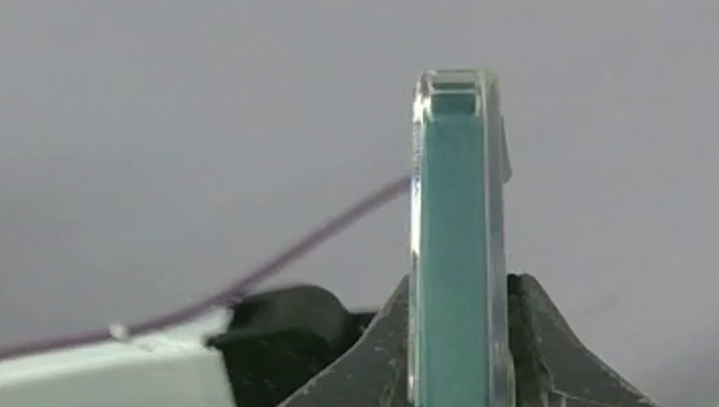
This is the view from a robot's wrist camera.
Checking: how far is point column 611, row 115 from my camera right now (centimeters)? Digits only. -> 84.3
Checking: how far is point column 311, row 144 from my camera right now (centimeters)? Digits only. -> 84.0
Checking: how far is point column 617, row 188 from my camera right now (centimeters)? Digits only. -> 86.2
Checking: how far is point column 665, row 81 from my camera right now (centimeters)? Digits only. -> 83.4
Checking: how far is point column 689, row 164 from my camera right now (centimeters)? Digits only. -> 85.8
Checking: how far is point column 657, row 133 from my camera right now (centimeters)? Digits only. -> 84.8
